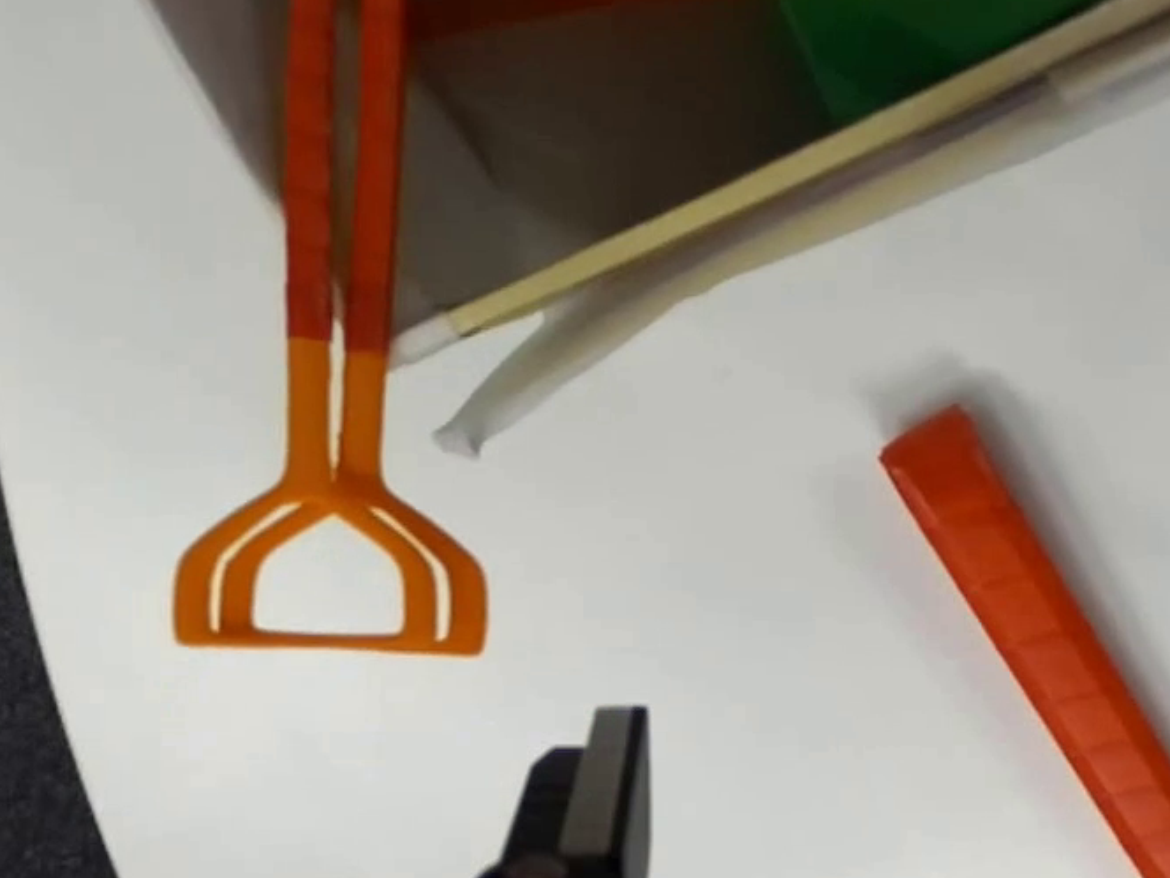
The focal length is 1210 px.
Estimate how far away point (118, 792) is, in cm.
33.0
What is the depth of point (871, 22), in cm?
19.6
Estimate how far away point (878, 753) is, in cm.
29.8
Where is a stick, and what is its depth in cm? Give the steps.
Position in the image: (1070, 674)
Endpoints: (1058, 745), (1138, 697)
Apparent span = √((1138 - 1058)² + (745 - 697)²) = 93 px
Physical span ≈ 2.1 cm
Depth = focal length × physical span / apparent span = 1210 × 2.1 / 93 = 27.3 cm
